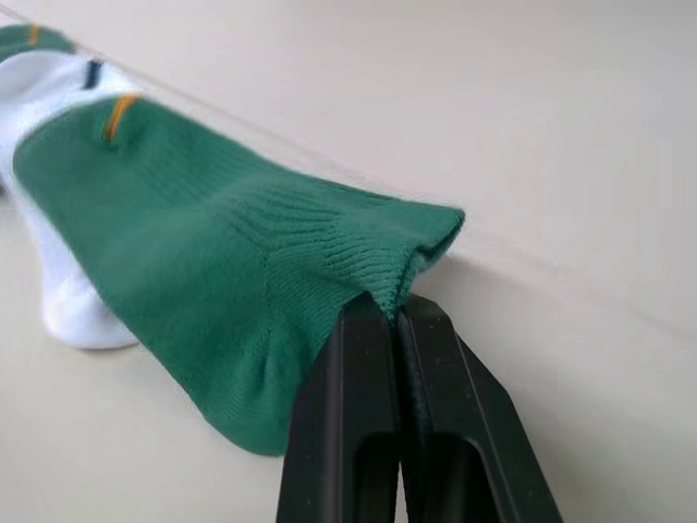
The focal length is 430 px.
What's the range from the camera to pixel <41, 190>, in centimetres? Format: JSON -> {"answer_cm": 18}
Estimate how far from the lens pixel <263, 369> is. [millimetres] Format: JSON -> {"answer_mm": 118}
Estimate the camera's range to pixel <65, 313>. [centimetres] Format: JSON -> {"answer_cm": 15}
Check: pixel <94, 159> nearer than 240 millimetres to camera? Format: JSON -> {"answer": true}
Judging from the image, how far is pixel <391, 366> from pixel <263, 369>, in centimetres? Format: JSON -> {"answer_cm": 6}
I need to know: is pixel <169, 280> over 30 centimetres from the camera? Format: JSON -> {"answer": false}
